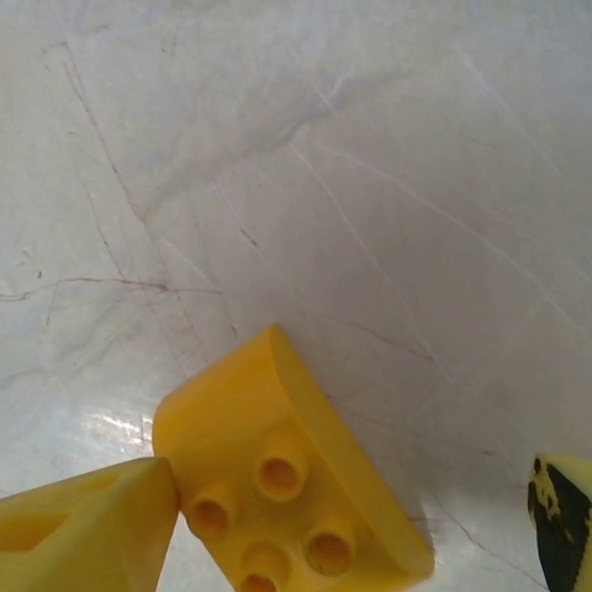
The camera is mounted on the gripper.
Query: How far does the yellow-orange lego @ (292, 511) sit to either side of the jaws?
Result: 1 centimeter left
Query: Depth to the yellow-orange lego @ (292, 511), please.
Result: ~9 centimeters
